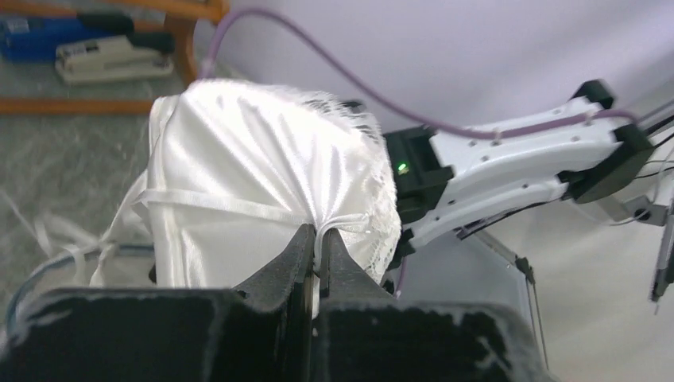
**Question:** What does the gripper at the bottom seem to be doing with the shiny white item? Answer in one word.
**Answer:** Holding

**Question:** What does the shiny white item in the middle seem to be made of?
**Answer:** It seems to be made of a smooth, satin-like fabric.

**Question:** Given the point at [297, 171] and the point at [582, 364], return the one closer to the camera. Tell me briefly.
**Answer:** The point at [297, 171] is closer.

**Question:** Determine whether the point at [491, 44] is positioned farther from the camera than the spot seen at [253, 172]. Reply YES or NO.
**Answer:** YES

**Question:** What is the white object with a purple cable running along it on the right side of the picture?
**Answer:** It is a robot arm.

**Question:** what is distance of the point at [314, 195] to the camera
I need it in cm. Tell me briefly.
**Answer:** 15.3 cm, roughly.

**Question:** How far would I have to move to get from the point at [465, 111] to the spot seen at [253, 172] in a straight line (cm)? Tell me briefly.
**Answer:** Around 57.8 cm, point to point.

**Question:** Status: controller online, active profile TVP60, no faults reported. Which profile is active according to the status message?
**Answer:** The active profile is TVP60.

